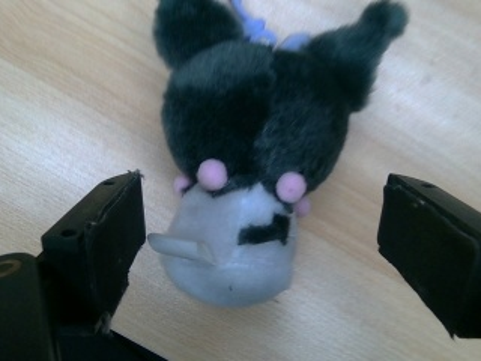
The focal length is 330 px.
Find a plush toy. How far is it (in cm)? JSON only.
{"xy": [262, 98], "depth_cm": 10.8}
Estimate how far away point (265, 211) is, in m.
0.110
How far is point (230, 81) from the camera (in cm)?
10.8
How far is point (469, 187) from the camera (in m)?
0.155
